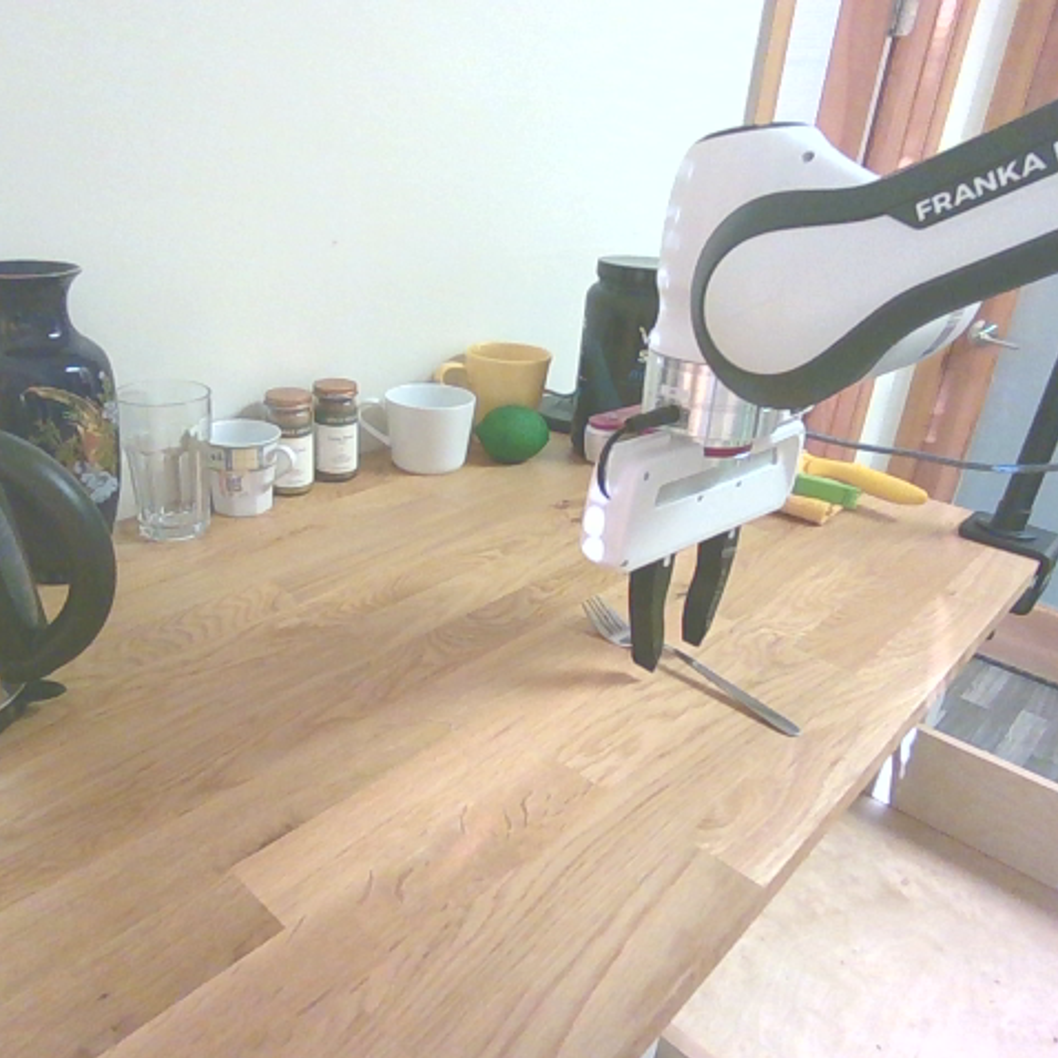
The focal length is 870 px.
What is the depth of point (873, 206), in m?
0.361
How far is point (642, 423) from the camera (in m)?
0.519
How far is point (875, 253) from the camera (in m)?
0.363
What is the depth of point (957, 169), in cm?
34.0
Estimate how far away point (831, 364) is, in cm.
38.7
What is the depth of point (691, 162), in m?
0.497
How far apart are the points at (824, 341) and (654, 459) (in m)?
0.145
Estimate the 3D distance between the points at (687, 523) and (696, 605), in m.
0.111
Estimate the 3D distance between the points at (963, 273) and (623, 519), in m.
0.220
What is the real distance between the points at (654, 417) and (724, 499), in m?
0.098
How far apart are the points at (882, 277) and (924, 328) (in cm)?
6.9
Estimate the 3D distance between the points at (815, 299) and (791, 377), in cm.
3.7
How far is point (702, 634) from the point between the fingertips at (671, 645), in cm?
3.0
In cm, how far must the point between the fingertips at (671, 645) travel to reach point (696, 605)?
3.7
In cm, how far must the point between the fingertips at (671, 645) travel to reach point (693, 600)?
3.9
